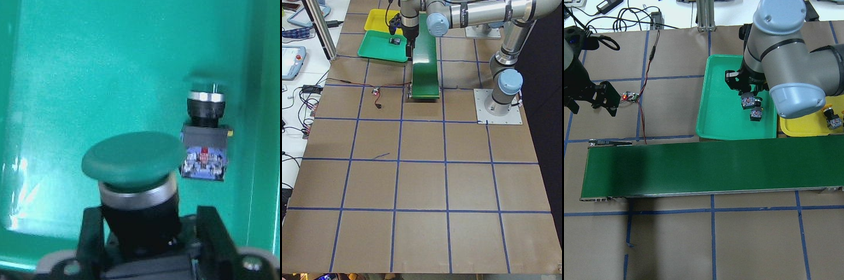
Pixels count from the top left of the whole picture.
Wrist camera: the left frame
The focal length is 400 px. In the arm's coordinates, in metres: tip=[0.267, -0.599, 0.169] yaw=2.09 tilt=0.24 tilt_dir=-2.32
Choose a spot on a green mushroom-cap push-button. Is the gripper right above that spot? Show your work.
Green mushroom-cap push-button: at (133, 160)
Where the gripper would land: (149, 231)
Gap right in the picture ≈ -0.005 m
Gap up in the picture ≈ 0.030 m
Picture right, in the arm's axes = (cos(yaw), sin(yaw)) = (cos(2.09), sin(2.09)) = (-0.496, 0.868)
Picture up, in the arm's axes = (-sin(yaw), cos(yaw)) = (-0.868, -0.496)
Move = gap right * picture right + gap up * picture up = -0.005 * (-0.496, 0.868) + 0.030 * (-0.868, -0.496) = (-0.024, -0.019) m
New position = tip + move = (0.267, -0.599) + (-0.024, -0.019) = (0.243, -0.618) m
Length of the move = sqrt((-0.024)^2 + (-0.019)^2) = 0.031 m
Lined up (within 0.02 m)? 0.031 >= 0.02, so no
